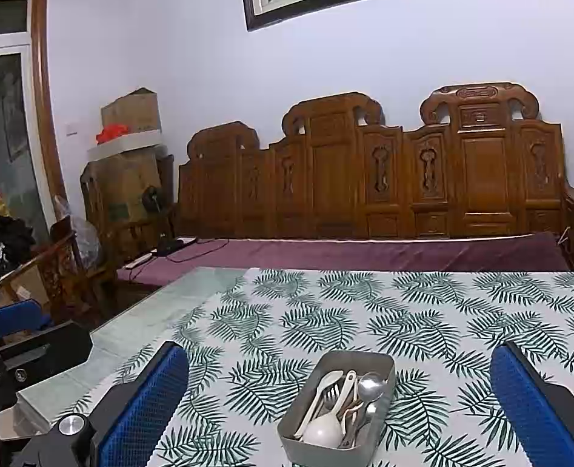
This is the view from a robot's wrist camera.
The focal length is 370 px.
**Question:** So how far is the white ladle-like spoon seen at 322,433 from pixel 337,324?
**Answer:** 342 millimeters

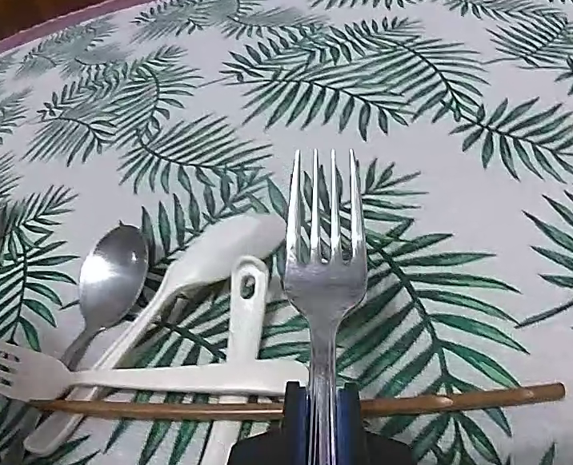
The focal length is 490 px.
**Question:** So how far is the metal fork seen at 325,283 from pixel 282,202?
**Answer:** 102 millimeters

